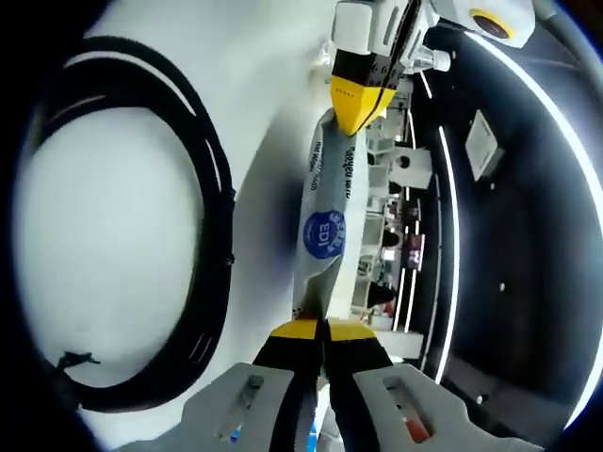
From the camera's viewpoint, the closer of point (198, 121) and point (379, 316) is point (198, 121).
The distance of point (398, 217) from point (198, 349) is about 379.7cm.
Measured from the camera, point (198, 349) is 7.4cm away.
Depth comparison of point (194, 230) and point (419, 79): the farther is point (419, 79).
Seen from the camera, point (398, 217) lies at a depth of 354.7cm.
From the viewpoint of this photo, point (187, 203) is 8.3cm away.
